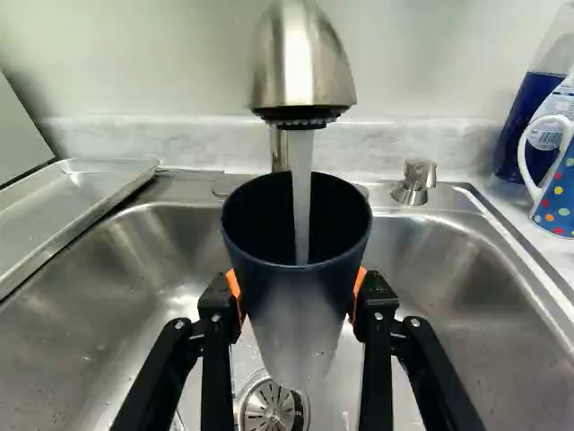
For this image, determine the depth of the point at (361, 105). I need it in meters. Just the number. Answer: 0.364
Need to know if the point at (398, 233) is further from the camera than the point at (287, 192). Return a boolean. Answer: true
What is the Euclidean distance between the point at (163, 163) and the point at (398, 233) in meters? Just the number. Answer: 0.463
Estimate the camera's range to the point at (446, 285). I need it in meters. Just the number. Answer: 0.315
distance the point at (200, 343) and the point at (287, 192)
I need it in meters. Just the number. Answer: 0.097
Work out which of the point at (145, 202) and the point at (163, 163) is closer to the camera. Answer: point at (145, 202)
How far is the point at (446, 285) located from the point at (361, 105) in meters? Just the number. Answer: 0.318
